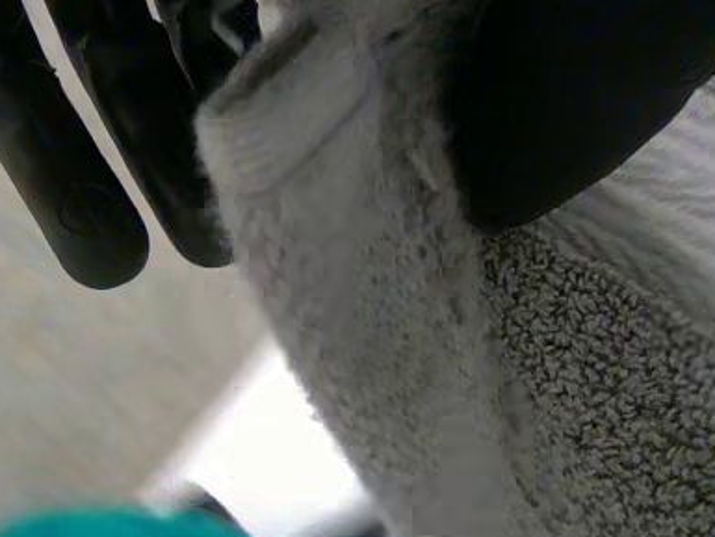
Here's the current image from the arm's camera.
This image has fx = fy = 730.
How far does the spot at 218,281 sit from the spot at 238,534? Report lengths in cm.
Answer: 29.4 cm
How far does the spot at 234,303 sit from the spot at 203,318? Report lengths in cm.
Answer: 3.0 cm
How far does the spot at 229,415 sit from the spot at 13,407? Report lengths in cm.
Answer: 16.9 cm
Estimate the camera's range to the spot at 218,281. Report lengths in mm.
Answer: 616 mm
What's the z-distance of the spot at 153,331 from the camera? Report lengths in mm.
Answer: 592 mm
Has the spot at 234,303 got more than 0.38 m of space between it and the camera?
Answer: yes
